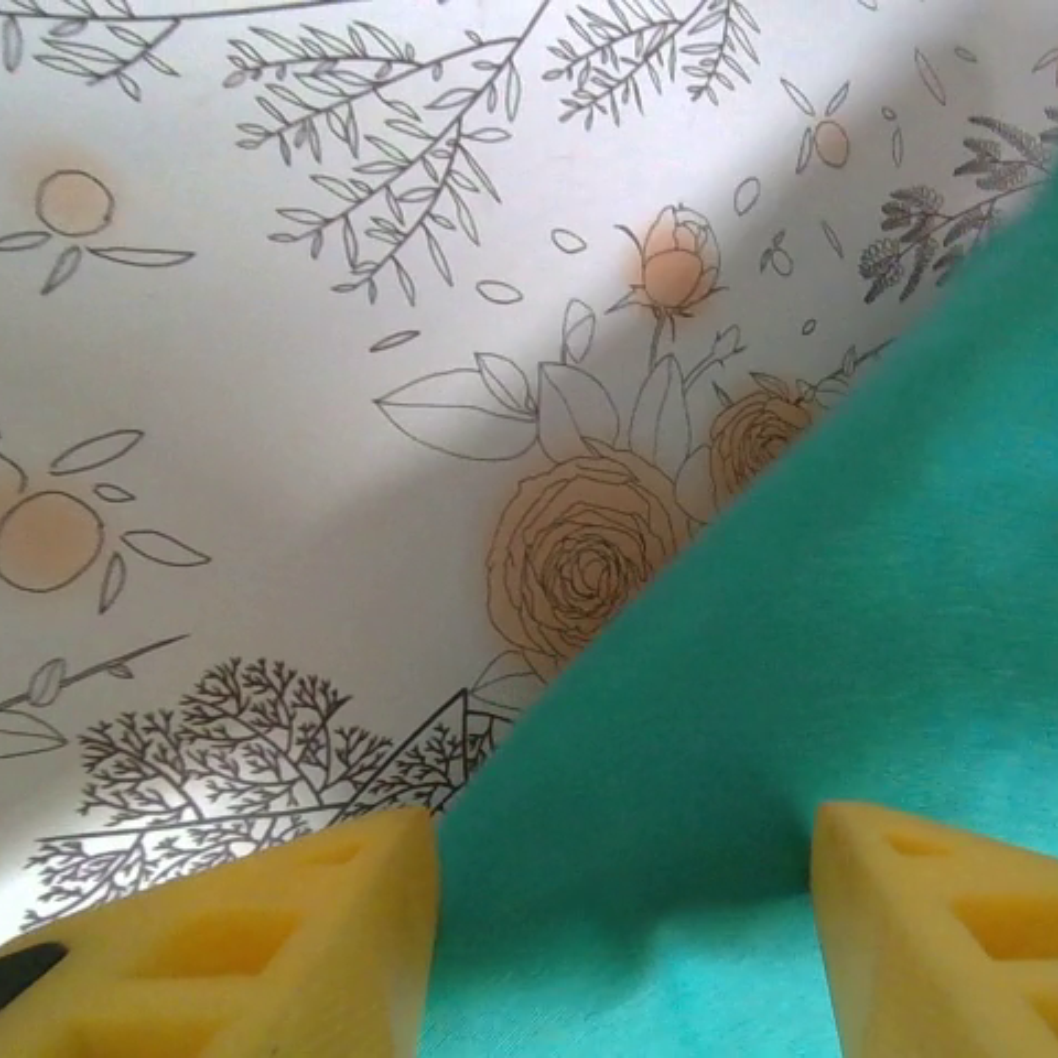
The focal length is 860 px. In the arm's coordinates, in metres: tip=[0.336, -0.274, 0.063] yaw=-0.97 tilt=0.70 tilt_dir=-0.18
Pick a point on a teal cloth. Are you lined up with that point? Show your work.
Teal cloth: at (1006, 611)
Where the gripper would land if lowered vertically: (586, 822)
Gap right in the picture ≈ 0.051 m
Gap up in the picture ≈ 0.023 m
Picture right, in the arm's axes = (cos(yaw), sin(yaw)) = (cos(-0.97), sin(-0.97)) = (0.565, -0.825)
Picture up, in the arm's axes = (-sin(yaw), cos(yaw)) = (0.825, 0.565)
Move = gap right × picture right + gap up × picture up = 0.051 × (0.565, -0.825) + 0.023 × (0.825, 0.565) = (0.048, -0.029) m
New position = tip + move = (0.336, -0.274) + (0.048, -0.029) = (0.384, -0.303) m
Length of the move = √(0.048² + (-0.029)²) = 0.056 m
Lined up (within 0.02 m)? 0.056 ≥ 0.02, so no
